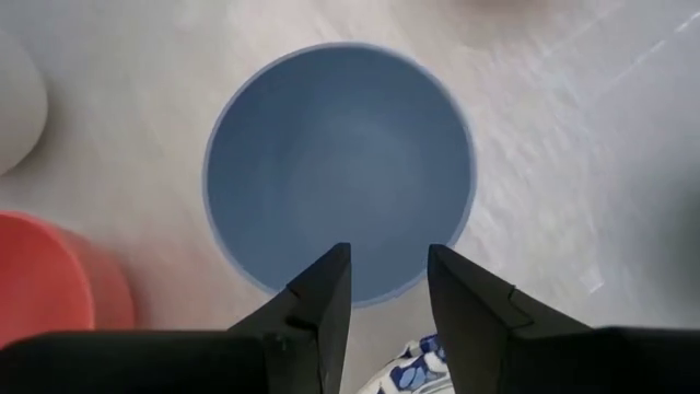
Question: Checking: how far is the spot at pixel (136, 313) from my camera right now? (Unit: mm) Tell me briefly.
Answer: From the viewpoint of this photo, the spot at pixel (136, 313) is 255mm away.

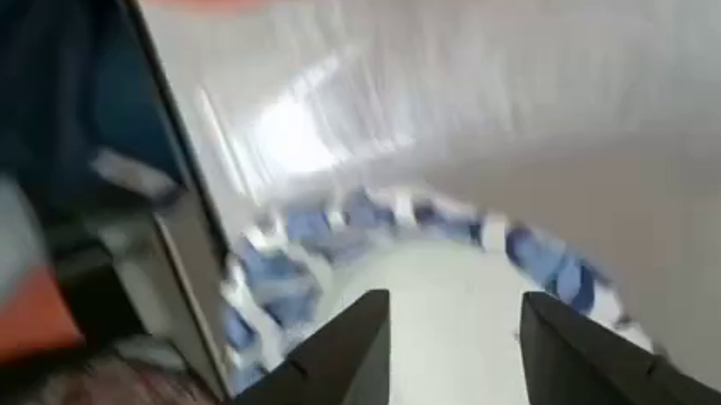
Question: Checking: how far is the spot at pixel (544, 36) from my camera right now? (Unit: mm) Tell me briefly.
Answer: From the viewpoint of this photo, the spot at pixel (544, 36) is 151mm away.

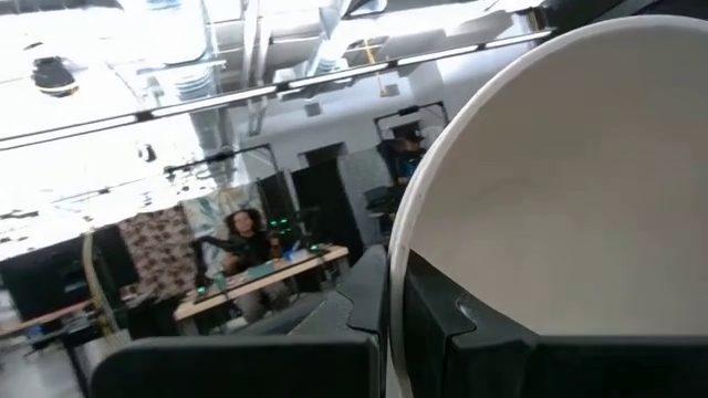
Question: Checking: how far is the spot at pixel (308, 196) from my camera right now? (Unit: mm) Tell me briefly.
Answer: From the viewpoint of this photo, the spot at pixel (308, 196) is 3457mm away.

